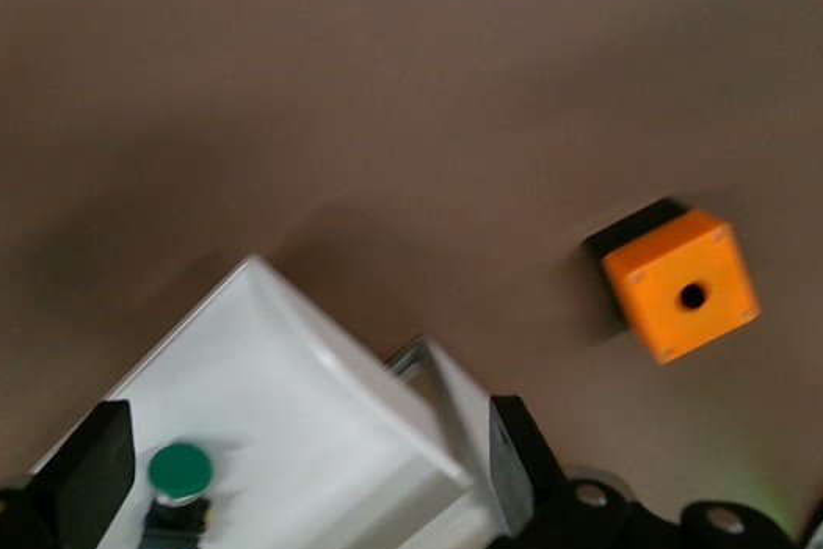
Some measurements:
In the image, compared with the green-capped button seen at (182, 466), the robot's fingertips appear higher.
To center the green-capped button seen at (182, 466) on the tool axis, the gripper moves 3.6 in to the left and 5.4 in down.
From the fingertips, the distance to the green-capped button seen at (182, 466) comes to 10.0 in.
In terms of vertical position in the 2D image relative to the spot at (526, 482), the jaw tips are further up.
